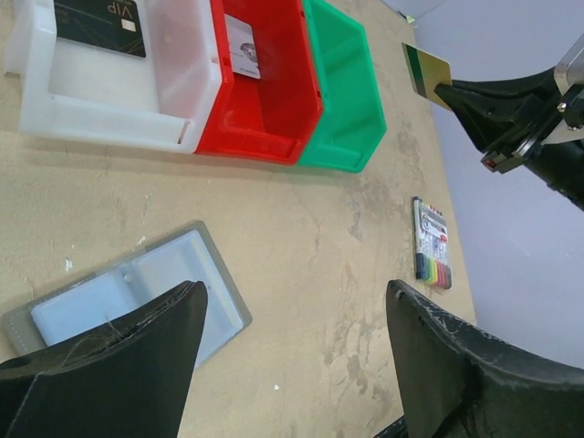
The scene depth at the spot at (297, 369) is 393 millimetres.
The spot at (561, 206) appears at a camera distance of 654 millimetres.
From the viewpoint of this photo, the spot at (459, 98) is 352 millimetres away.
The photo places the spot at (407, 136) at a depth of 700 millimetres.
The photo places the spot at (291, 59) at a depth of 404 millimetres.
